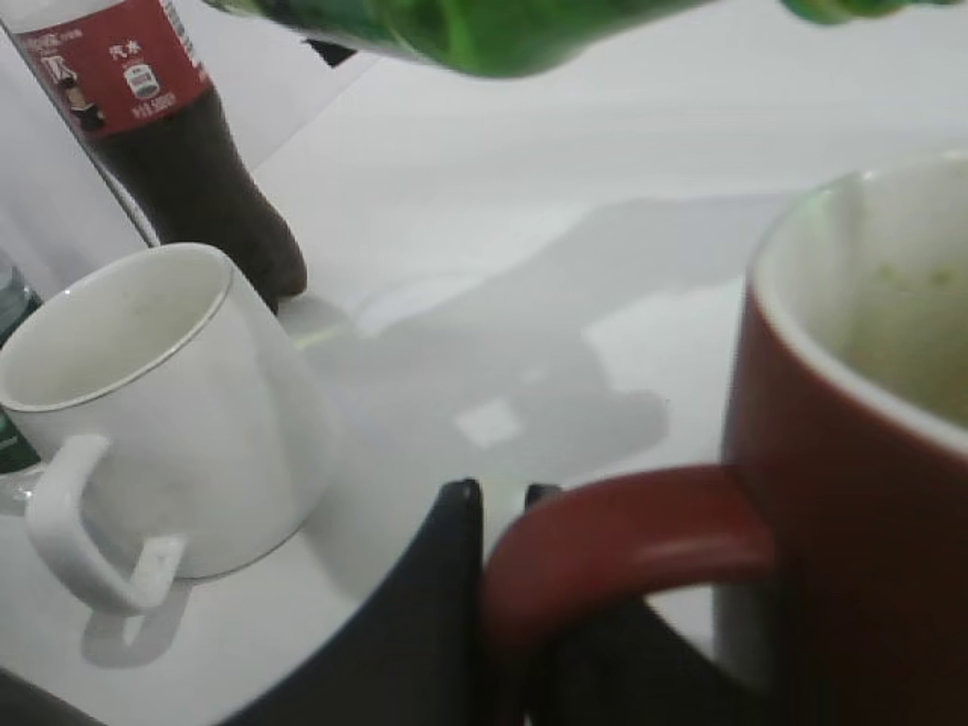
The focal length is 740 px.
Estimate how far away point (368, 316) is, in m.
0.36
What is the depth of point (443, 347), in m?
0.33
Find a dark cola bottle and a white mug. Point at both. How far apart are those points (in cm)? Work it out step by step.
Dark cola bottle: pixel (167, 136), depth ~ 32.7 cm
White mug: pixel (152, 409), depth ~ 22.5 cm
Gap across the image ~ 11.6 cm
Depth gap = 32.7 - 22.5 = 10.2 cm
Distance = sqrt(gap across the image**2 + depth gap**2) = sqrt(11.6**2 + 10.2**2) = 15.4 cm
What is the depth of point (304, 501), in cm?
27.2
